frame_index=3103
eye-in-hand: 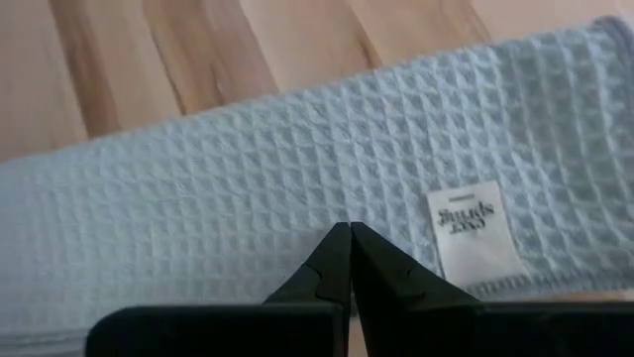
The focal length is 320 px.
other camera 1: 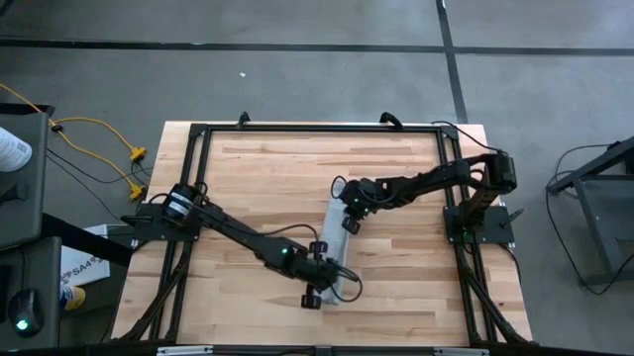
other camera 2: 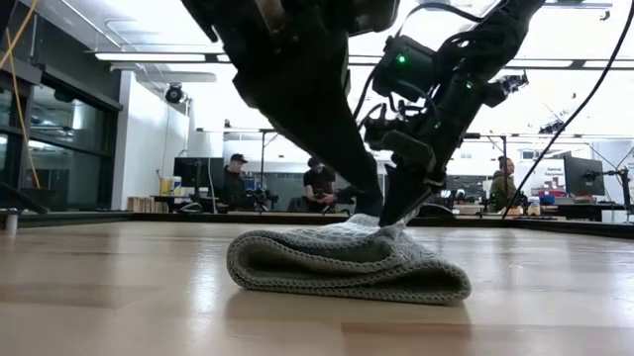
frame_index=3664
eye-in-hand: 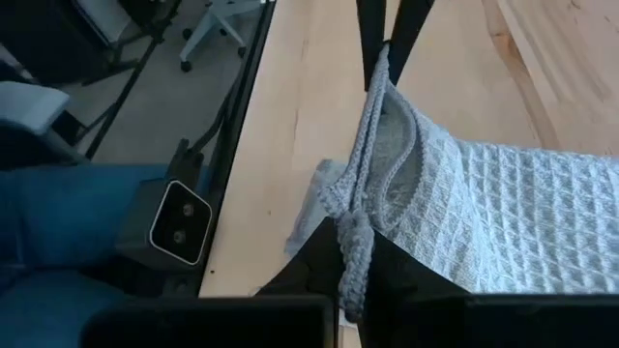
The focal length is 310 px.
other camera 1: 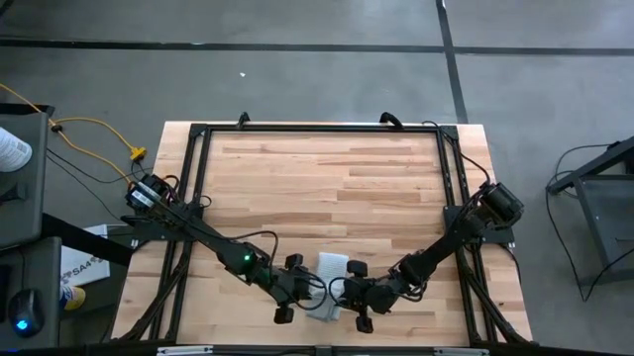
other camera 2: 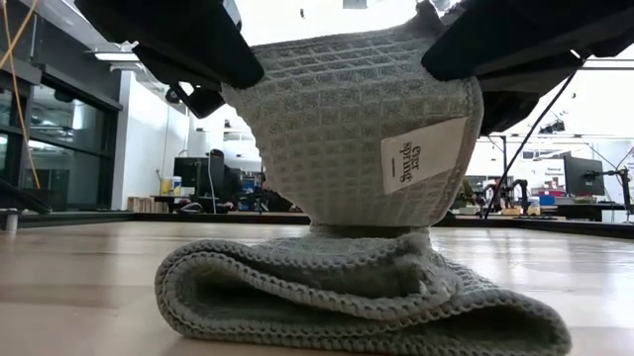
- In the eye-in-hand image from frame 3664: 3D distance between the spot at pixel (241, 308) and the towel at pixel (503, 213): 17 cm
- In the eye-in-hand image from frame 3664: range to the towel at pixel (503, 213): 16 cm
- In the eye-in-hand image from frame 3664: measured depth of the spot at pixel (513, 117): 20 cm
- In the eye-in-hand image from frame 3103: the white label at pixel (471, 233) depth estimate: 11 cm
